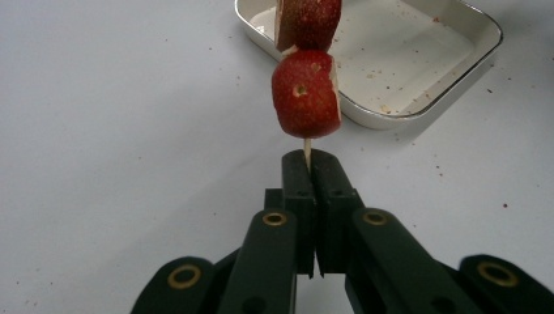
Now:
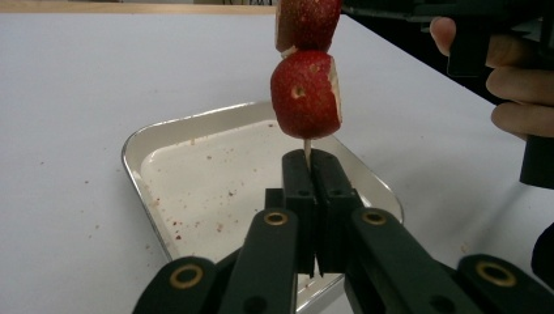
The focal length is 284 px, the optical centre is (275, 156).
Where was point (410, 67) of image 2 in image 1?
out of view
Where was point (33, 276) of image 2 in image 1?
[213, 113]
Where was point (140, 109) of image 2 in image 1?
out of view
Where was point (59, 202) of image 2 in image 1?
[198, 65]
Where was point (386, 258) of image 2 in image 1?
on the gripper
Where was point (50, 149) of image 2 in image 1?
[165, 29]
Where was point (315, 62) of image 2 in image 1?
moved
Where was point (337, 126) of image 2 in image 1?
on the gripper
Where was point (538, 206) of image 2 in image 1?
out of view
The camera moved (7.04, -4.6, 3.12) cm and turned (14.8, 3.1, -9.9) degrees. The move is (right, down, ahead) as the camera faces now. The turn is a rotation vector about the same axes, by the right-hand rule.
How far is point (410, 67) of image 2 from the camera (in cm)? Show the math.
In image 1: out of view, so can't triangulate
Depth ≈ 45.1 cm
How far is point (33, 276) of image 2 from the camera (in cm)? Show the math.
In image 1: (213, 113)
Lens distortion: small
Without the rotation = (213, 113) rotated by (-14.8, -3.1, 9.9) degrees = (199, 175)
Parallax in x = 199 - 33 = 166 px
Pixels from centre = 199 - 275 = -76 px
Depth = (focal length · move right - pixels from centre · move ahead) / parallax = (284 · 7.04 - (-76) · 3.12) / 166 = (1999.36 - (-237.12)) / 166 = 2236.48 / 166 = 13.5 cm
